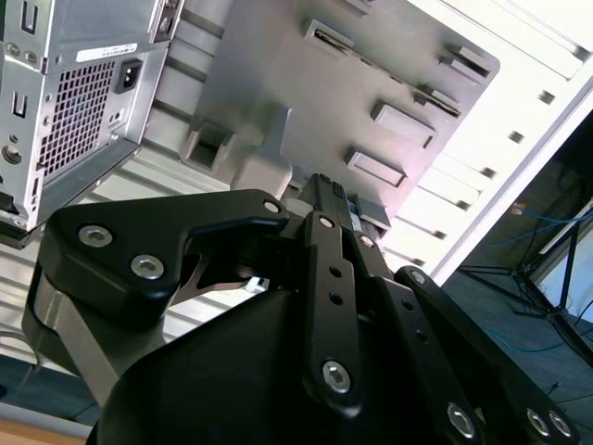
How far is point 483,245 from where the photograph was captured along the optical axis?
1.374 m

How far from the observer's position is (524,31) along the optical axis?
29.6cm

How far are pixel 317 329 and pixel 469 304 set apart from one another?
63.49 inches

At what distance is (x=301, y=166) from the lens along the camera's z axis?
0.350 metres

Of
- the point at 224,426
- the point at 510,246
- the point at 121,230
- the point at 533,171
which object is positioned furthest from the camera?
the point at 510,246

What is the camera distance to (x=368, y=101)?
1.046 feet

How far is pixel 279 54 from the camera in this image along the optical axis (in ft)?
0.993

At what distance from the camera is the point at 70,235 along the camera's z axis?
7.3cm

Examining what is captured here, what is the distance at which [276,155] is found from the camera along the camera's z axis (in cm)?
21.1

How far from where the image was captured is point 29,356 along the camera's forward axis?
503 mm

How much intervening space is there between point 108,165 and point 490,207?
361 mm

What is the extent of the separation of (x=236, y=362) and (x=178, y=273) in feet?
0.074

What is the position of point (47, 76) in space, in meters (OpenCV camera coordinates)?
(-0.108, -0.062, 0.157)

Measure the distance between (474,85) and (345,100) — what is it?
0.111m

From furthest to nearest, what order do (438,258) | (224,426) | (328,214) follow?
(438,258) > (328,214) > (224,426)

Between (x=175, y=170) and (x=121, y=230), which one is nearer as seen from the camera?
(x=121, y=230)

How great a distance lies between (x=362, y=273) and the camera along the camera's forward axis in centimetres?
11.2

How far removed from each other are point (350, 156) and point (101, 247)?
0.283 meters

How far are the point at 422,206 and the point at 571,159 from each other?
1125mm

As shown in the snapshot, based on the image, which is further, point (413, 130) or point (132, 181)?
point (132, 181)

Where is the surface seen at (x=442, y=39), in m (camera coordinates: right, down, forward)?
(0.119, -0.146, 0.294)

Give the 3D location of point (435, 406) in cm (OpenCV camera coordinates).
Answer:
(2.6, 3.4, 6.6)

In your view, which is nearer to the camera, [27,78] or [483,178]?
[27,78]
